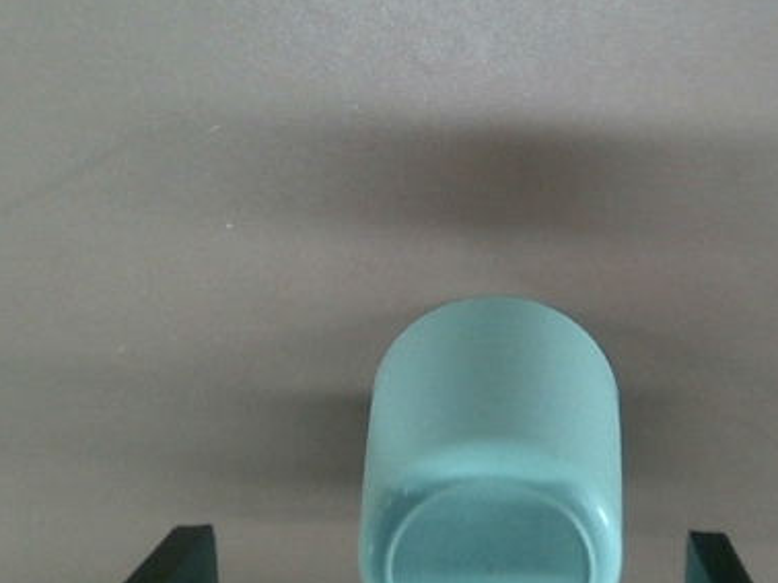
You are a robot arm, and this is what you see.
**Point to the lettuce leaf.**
The camera can't see the lettuce leaf from here.

